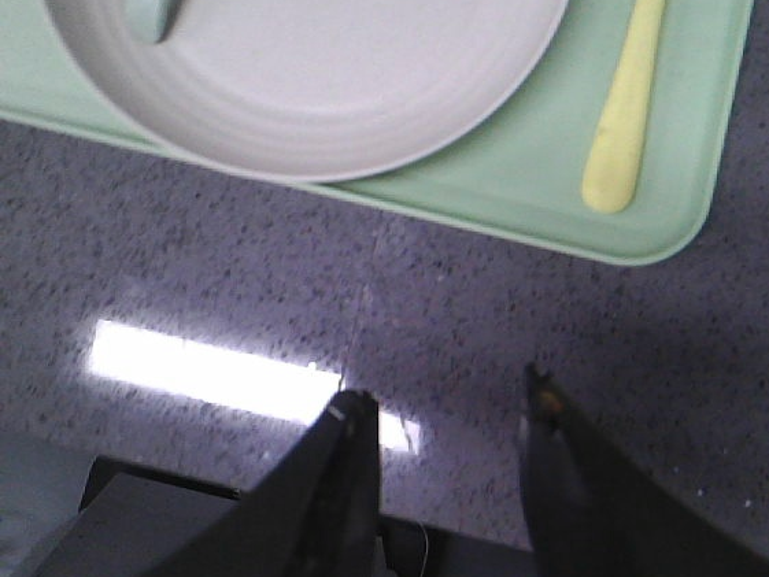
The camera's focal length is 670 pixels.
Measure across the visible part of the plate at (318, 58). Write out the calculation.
Actual span ≈ 18.7 cm
Edge pixels: (73, 60), (538, 60)
Span in pixels = 538 - 73 = 465 px
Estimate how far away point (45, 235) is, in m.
0.300
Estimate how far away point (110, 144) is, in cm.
30.5
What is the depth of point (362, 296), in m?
0.295
